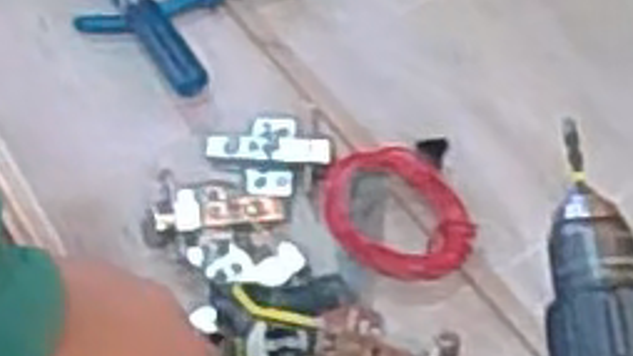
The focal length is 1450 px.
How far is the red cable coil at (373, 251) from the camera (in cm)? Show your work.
Opposite edges: (321, 215), (470, 215)
Real size ≈ 9.3 cm
Size in pixels = 470 − 321 = 149 px
Depth = focal length × real size ÷ size in pixels = 1450 × 9.3 ÷ 149 = 90.5 cm
